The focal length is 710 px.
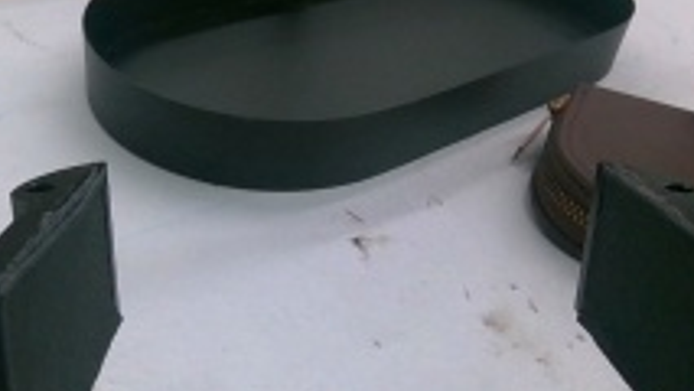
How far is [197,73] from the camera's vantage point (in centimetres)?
31.8

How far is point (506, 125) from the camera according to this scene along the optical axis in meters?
0.321

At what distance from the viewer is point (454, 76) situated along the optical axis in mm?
352

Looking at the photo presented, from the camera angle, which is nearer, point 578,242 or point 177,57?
point 578,242

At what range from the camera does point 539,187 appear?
0.269 m

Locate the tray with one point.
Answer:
(330,118)

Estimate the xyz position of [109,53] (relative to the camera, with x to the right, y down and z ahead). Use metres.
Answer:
(-0.108, -0.064, 0.312)

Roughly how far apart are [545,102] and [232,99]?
146mm

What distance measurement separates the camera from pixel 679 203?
0.092 metres

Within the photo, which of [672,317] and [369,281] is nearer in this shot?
[672,317]

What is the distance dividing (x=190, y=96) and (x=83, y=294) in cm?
21.8

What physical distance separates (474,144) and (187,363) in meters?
0.164

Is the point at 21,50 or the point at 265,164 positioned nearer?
the point at 265,164

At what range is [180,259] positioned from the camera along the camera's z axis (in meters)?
0.222

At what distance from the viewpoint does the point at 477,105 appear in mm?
298

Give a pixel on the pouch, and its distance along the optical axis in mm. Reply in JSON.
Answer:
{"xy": [685, 161], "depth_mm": 259}

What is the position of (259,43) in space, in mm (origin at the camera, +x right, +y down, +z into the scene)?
(-44, -75, 350)

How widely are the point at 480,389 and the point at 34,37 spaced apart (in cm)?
26.2

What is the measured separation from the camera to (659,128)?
10.76 inches
